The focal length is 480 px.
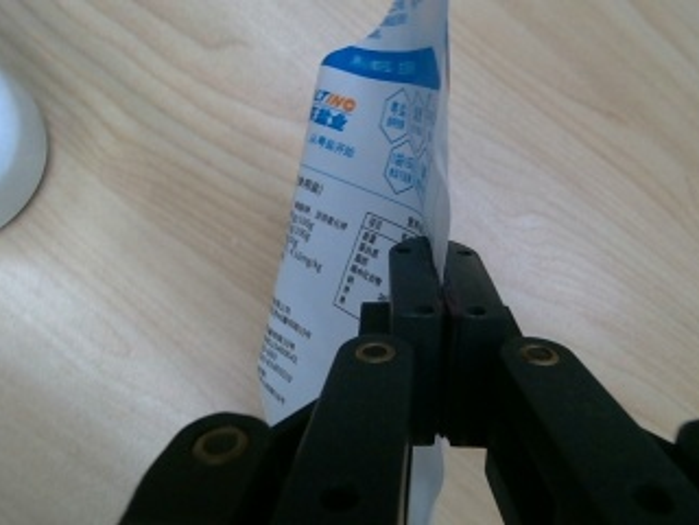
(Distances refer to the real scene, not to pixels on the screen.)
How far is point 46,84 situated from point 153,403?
136mm

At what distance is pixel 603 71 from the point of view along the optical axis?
0.230 m

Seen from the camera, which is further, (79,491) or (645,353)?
(645,353)

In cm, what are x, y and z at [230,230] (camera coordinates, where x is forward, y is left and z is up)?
(20.5, 5.0, 1.3)

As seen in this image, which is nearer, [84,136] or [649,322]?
[84,136]

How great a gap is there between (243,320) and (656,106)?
0.231 m

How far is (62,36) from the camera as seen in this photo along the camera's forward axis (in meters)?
0.204

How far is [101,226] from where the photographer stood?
7.88 inches

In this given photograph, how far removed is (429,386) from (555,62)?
0.689 ft

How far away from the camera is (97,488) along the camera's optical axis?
19.3 centimetres

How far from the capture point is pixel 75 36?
205 millimetres

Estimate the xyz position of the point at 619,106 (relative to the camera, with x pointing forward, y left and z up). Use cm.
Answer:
(23.0, -13.8, 8.0)

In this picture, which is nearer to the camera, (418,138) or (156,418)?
(418,138)

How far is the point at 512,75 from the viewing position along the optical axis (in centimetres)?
22.5

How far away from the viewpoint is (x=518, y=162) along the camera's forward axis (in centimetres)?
22.2

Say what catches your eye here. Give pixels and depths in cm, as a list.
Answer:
- pouch (365, 206): 13.7 cm

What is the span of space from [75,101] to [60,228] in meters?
0.052

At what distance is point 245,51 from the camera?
0.694 ft
